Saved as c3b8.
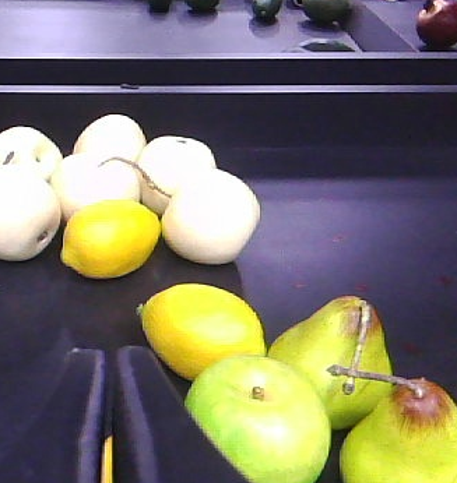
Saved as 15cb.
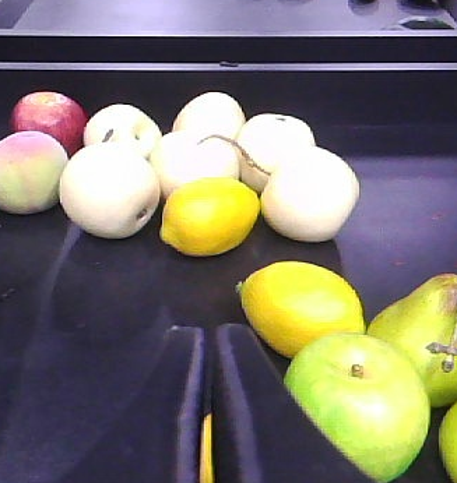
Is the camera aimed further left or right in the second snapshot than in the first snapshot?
left
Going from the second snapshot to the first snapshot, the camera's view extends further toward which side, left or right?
right
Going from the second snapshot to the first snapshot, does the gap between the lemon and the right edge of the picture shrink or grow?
grow
